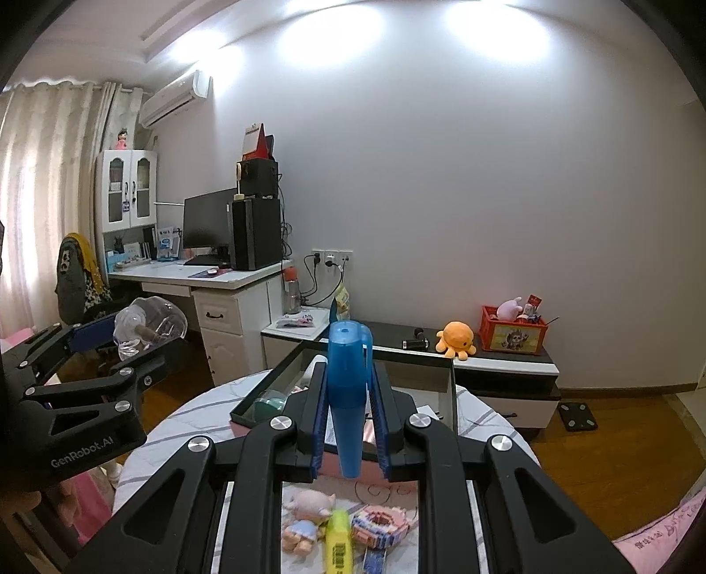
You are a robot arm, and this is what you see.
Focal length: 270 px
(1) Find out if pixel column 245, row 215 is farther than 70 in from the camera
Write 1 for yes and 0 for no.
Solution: 0
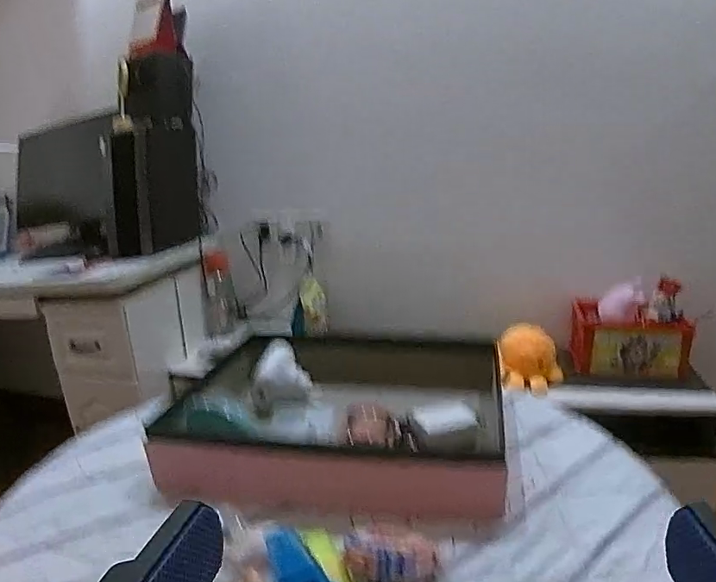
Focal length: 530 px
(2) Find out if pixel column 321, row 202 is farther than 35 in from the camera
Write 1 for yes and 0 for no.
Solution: 1
